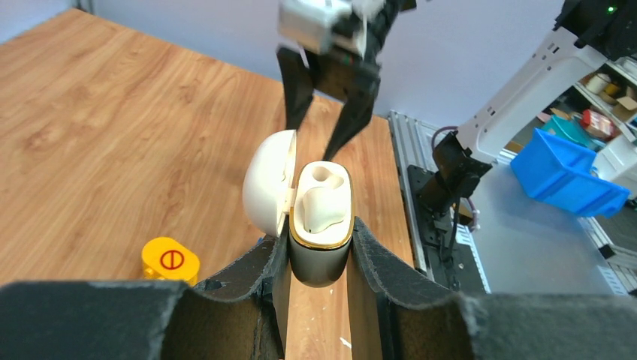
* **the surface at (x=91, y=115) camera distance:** 47.9 cm
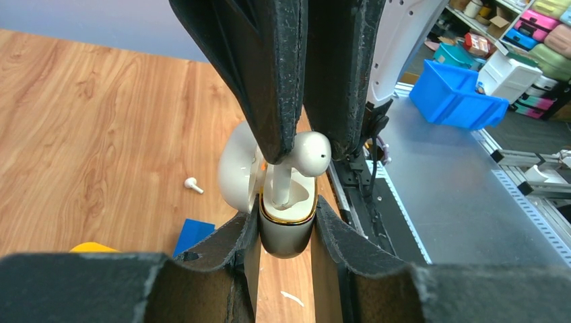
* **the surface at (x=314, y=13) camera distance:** 9.7 cm
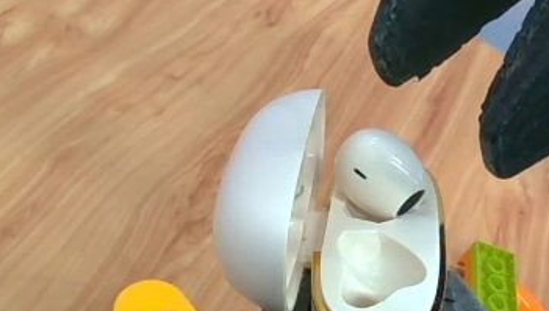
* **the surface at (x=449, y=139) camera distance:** 58.4 cm
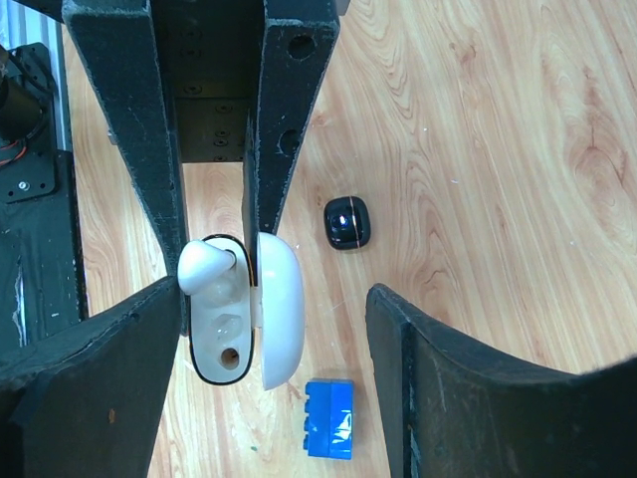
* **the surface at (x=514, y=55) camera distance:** 47.2 cm
